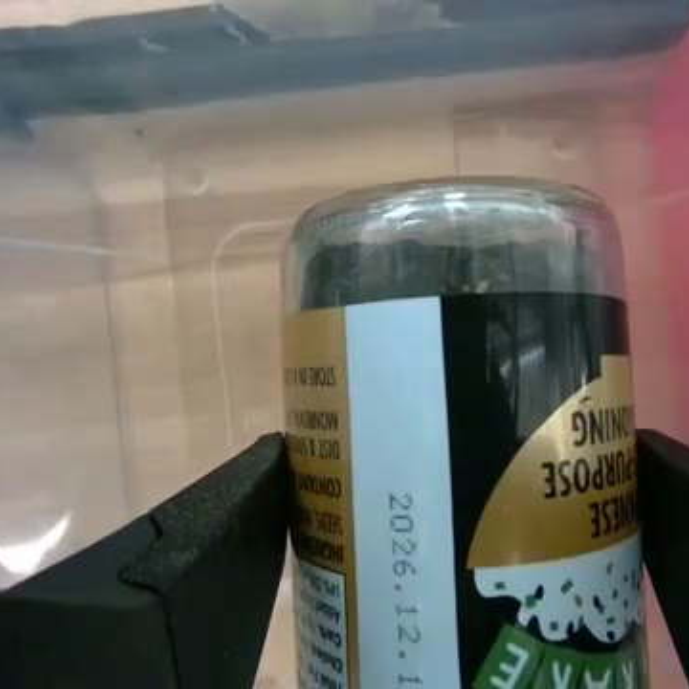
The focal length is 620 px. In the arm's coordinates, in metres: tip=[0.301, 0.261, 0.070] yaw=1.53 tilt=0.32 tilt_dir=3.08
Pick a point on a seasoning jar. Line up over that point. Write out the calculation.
Seasoning jar: at (460, 422)
Spot straight below the gripper: (455, 458)
Error right in the image: about -0.001 m
Error up in the image: about 0.011 m
Image right, in the arm's axes = (cos(yaw), sin(yaw)) = (cos(1.53), sin(1.53)) = (0.041, 0.999)
Image up, in the arm's axes = (-sin(yaw), cos(yaw)) = (-0.999, 0.041)
Move = error right * image right + error up * image up = -0.001 * (0.041, 0.999) + 0.011 * (-0.999, 0.041) = (-0.011, -0.001) m
Goal = tip + move = (0.301, 0.261) + (-0.011, -0.001) = (0.290, 0.260) m
Distance to move = sqrt((-0.011)^2 + (-0.001)^2) = 0.011 m
Lined up to begin with (within 0.02 m)? 0.011 < 0.02, so yes
